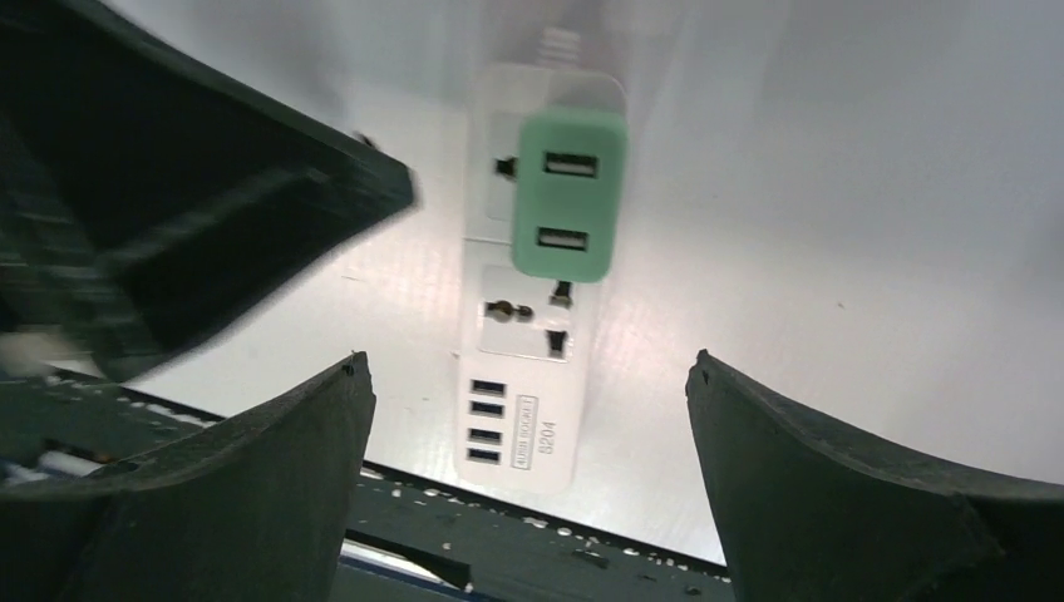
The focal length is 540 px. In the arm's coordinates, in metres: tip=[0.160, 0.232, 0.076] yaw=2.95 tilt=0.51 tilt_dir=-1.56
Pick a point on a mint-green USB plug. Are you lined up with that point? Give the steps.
Mint-green USB plug: pixel (566, 172)
Going straight down, the gripper lands at: (545, 302)
Offset right in the image: about 0.009 m
Offset up in the image: about 0.051 m
Image right, in the arm's axes = (cos(yaw), sin(yaw)) = (cos(2.95), sin(2.95)) = (-0.982, 0.190)
Image up, in the arm's axes = (-sin(yaw), cos(yaw)) = (-0.190, -0.982)
Move = offset right * image right + offset up * image up = 0.009 * (-0.982, 0.190) + 0.051 * (-0.190, -0.982) = (-0.019, -0.048) m
Goal = tip + move = (0.160, 0.232) + (-0.019, -0.048) = (0.141, 0.184) m
Length of the move = sqrt((-0.019)^2 + (-0.048)^2) = 0.052 m
Lined up (within 0.02 m)? 0.052 >= 0.02, so no
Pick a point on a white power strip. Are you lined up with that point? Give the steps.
White power strip: pixel (526, 351)
Going straight down, the gripper lands at: (545, 302)
Offset right in the image: about -0.007 m
Offset up in the image: about -0.021 m
Image right, in the arm's axes = (cos(yaw), sin(yaw)) = (cos(2.95), sin(2.95)) = (-0.982, 0.190)
Image up, in the arm's axes = (-sin(yaw), cos(yaw)) = (-0.190, -0.982)
Move = offset right * image right + offset up * image up = -0.007 * (-0.982, 0.190) + (-0.021) * (-0.190, -0.982) = (0.011, 0.019) m
Goal = tip + move = (0.160, 0.232) + (0.011, 0.019) = (0.171, 0.251) m
Length of the move = sqrt(0.011^2 + 0.019^2) = 0.022 m
Lined up (within 0.02 m)? 0.022 >= 0.02, so no
